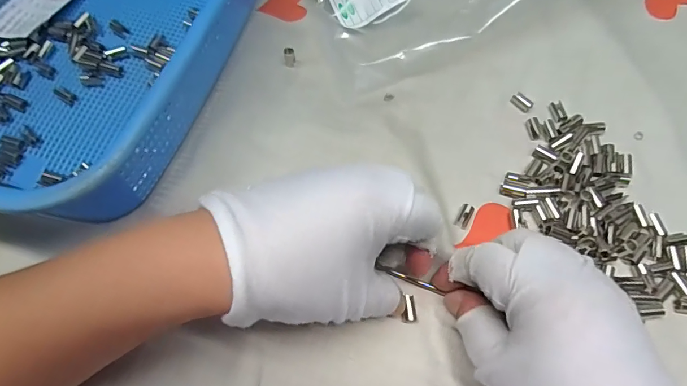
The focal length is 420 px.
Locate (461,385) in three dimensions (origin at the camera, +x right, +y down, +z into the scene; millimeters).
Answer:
(63, 103, 227)

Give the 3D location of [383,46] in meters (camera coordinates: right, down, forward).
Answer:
(0.030, -0.110, 0.316)

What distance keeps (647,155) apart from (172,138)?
313 millimetres

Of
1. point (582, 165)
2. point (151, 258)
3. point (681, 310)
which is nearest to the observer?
point (151, 258)

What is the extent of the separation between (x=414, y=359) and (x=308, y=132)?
6.21 inches

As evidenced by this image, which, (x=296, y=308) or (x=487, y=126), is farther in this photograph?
(x=487, y=126)

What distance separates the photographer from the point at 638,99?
300 millimetres

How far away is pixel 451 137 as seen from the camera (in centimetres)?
29.2

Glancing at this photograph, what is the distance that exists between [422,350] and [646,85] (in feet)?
0.823

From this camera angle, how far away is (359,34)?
32.1cm

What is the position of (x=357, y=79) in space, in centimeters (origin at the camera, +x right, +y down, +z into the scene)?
(1.1, -8.4, 31.0)

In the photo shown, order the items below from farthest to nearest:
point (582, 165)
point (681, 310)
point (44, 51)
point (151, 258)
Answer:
point (44, 51)
point (582, 165)
point (681, 310)
point (151, 258)

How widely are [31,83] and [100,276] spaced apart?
21.9 cm

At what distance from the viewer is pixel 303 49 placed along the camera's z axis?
325 mm

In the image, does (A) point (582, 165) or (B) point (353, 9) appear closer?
(A) point (582, 165)

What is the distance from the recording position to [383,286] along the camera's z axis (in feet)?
0.705

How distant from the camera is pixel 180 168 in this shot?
0.280 meters

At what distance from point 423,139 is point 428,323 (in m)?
0.121

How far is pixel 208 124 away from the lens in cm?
29.8

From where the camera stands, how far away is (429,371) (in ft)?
0.753

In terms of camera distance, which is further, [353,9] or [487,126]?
[353,9]

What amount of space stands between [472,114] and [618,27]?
0.458ft

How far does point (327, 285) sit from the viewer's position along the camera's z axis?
0.185 m
